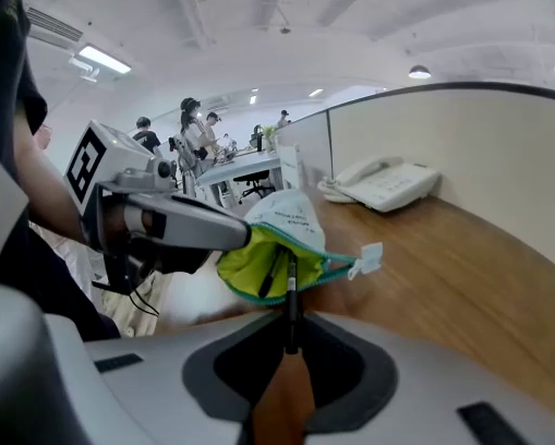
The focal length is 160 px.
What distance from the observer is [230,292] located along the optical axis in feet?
0.689

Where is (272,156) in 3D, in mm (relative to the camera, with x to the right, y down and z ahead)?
(-55, -579, 1400)

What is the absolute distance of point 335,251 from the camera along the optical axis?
0.235 metres

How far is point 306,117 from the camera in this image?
0.917 meters

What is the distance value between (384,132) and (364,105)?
0.130 metres

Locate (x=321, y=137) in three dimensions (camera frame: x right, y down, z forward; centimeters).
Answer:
(22.9, -46.4, 82.3)

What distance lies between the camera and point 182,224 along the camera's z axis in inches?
4.67

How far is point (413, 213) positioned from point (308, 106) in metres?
4.781

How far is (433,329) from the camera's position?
97 mm

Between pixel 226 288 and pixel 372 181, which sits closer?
pixel 226 288

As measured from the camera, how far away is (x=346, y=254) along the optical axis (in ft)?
0.729

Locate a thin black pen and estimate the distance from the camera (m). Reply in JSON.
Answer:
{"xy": [292, 296], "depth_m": 0.117}

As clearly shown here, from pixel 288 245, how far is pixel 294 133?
1.315 m

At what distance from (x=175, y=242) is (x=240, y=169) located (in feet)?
4.076

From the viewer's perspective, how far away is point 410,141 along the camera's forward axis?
0.324m

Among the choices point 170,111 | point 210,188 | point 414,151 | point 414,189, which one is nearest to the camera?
point 414,189

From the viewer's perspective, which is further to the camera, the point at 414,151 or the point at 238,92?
the point at 238,92

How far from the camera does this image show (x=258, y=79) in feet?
10.258
